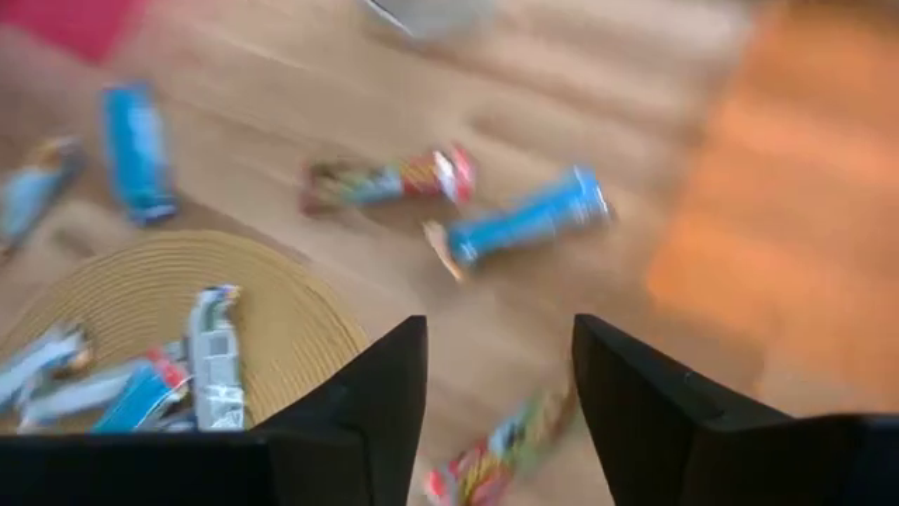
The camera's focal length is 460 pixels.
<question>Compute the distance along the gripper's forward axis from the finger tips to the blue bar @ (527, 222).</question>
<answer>195 mm.</answer>
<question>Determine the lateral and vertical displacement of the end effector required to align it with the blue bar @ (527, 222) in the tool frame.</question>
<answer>Right 36 mm and down 32 mm.</answer>
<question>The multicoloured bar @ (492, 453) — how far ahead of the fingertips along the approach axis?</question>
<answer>132 mm.</answer>
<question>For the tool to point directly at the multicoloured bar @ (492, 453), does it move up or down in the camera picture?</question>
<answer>Down.</answer>
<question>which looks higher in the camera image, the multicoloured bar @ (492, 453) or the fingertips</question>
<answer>The fingertips.</answer>
